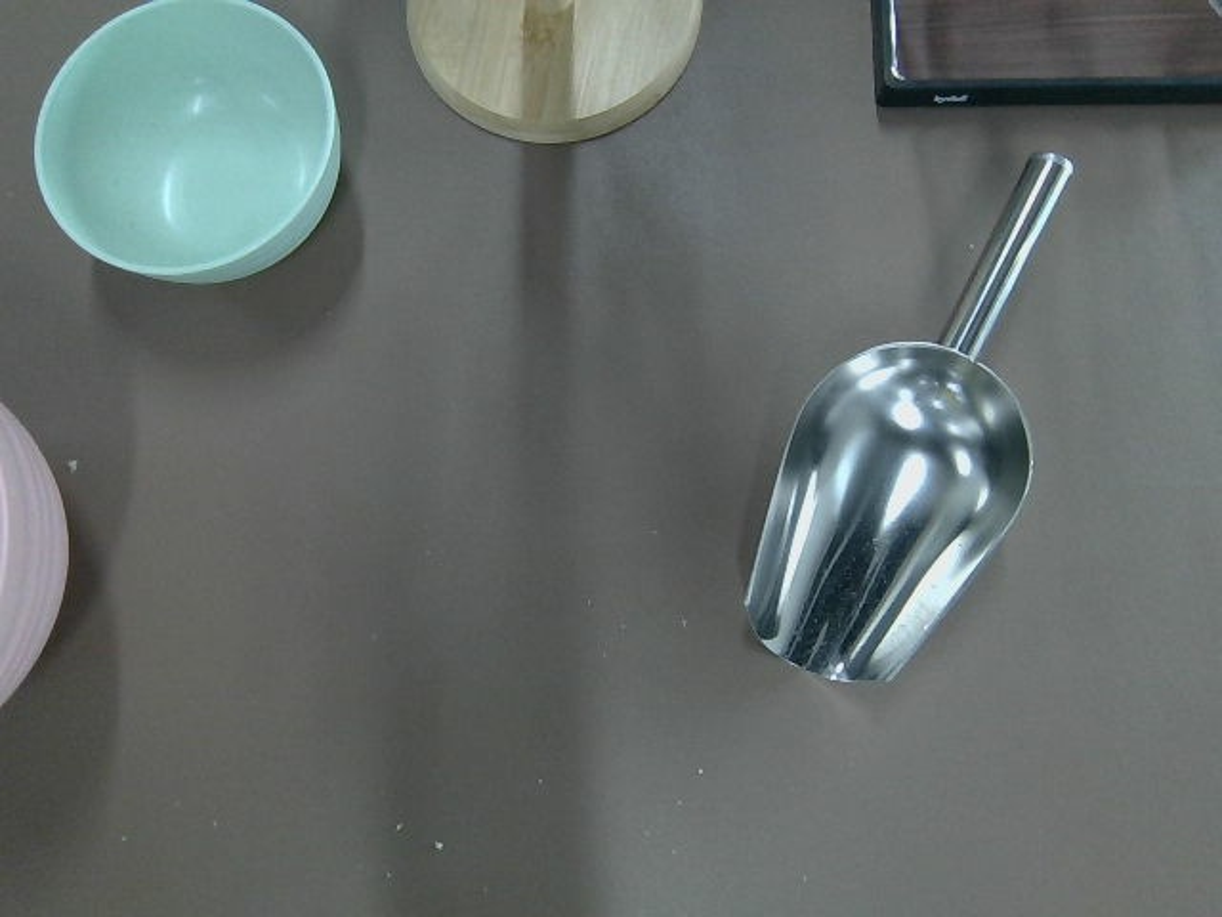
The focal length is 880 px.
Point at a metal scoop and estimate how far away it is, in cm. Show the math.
Position in the image: (905, 467)
Edges: (857, 358), (1026, 486)
Size in pixels = √((1026 - 857)² + (486 - 358)²) = 212 px
True size ≈ 8.5 cm
Distance = focal length · true size / size in pixels = 880 · 8.5 / 212 = 35.3 cm
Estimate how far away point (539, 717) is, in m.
0.390
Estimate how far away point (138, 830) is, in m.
0.389
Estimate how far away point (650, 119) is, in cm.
43.9
